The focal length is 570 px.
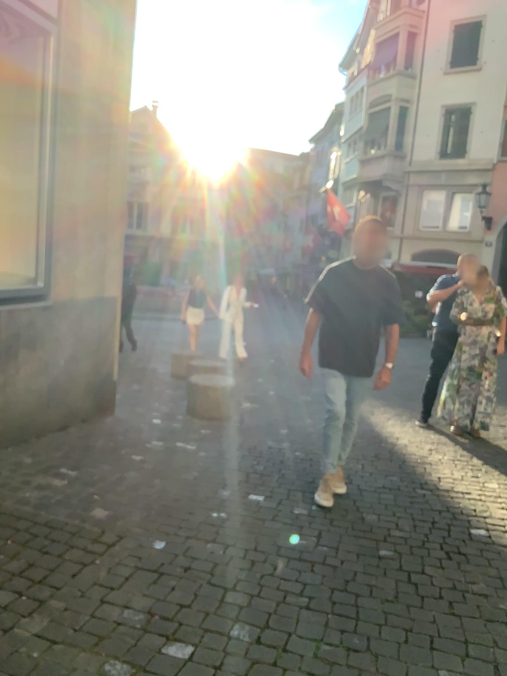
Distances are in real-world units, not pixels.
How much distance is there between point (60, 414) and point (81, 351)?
1.93 feet

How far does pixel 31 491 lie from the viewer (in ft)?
10.7

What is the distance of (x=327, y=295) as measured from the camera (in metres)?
3.74

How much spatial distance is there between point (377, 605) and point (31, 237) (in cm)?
353

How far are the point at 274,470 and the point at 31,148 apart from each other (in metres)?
3.07

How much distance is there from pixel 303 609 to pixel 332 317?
6.17ft

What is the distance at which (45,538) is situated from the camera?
2736 millimetres

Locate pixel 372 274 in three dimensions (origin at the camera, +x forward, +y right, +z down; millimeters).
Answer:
(3766, 792, -370)

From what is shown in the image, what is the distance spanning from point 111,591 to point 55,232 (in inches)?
114

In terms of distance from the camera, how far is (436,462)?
15.5 ft

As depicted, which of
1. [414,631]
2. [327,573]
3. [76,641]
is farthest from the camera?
[327,573]

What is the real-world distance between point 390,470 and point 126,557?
2397 mm

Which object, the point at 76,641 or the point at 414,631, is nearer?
the point at 76,641

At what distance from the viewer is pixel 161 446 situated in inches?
174

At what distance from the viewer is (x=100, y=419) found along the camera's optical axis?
4910 mm

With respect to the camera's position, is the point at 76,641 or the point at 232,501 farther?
the point at 232,501

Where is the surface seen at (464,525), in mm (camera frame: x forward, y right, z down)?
(3426, 1276, 1171)

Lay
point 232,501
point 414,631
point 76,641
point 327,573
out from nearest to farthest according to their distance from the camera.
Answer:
1. point 76,641
2. point 414,631
3. point 327,573
4. point 232,501

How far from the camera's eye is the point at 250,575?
2621 millimetres

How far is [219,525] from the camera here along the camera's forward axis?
313cm

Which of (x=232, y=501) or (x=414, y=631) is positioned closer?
(x=414, y=631)

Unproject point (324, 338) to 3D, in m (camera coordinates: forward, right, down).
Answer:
(3.78, 0.48, 0.05)

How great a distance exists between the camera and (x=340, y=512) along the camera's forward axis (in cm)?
349
